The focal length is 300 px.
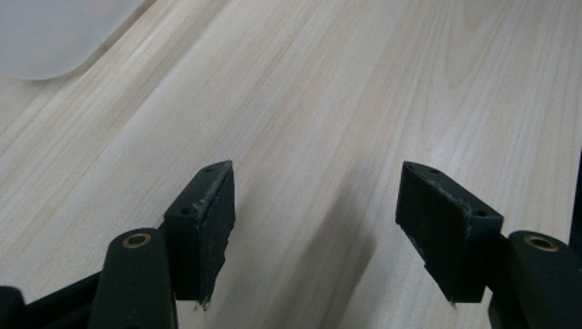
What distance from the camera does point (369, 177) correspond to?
129 millimetres

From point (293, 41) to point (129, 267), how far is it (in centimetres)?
12.6

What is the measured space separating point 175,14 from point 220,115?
0.198 ft

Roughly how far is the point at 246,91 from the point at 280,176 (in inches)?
1.69

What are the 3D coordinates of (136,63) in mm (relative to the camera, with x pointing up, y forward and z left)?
(46, 134, 70)

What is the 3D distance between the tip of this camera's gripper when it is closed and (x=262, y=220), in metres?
0.026

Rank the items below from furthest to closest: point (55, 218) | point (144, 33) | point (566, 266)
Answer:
point (144, 33) → point (55, 218) → point (566, 266)

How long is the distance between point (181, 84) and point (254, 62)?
0.035 metres

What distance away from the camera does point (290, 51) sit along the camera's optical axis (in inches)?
5.72

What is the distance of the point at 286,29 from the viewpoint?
14.9cm

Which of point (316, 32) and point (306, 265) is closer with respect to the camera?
point (306, 265)

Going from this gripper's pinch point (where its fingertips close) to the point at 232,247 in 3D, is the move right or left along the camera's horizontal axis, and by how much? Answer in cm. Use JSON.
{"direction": "left", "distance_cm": 3.2}

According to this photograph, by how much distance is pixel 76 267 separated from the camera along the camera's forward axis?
106 millimetres

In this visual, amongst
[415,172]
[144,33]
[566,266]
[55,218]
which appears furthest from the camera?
[144,33]

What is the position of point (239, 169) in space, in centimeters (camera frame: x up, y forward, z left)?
(-0.2, 12.4, 2.1)

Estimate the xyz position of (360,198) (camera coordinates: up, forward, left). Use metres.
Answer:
(-0.014, 0.126, -0.029)

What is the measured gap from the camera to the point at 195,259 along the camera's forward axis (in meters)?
0.066

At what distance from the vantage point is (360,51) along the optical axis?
0.491 ft

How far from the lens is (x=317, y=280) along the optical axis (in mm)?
114

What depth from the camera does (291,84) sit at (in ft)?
0.458

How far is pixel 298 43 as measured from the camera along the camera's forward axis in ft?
0.483

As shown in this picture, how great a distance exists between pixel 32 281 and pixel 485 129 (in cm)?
19.7

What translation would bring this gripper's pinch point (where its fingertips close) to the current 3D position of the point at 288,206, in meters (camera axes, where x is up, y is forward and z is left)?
(-0.009, 0.008, 0.010)

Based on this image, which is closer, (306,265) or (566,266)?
(566,266)

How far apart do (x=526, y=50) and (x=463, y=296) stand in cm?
15.7

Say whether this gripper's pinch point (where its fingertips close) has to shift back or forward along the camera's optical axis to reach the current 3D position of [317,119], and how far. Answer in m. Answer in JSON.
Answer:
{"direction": "forward", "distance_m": 0.021}

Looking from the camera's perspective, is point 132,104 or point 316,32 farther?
point 316,32
